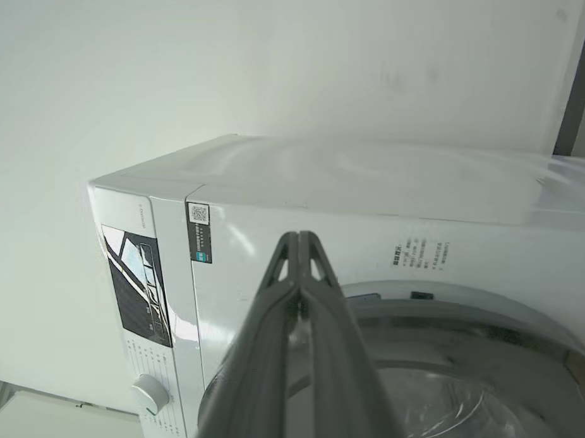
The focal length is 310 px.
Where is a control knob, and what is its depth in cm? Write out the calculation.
Position in the image: (149, 394)
Edges: (135, 381), (163, 406)
Size in the image = √((163 − 135)² + (406 − 381)²) = 38 px
Real size ≈ 5.2 cm
Depth = focal length × real size ÷ size in the image = 310 × 5.2 ÷ 38 = 42.4 cm
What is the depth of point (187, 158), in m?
0.520
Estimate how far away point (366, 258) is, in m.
0.299
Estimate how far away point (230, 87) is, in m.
0.859
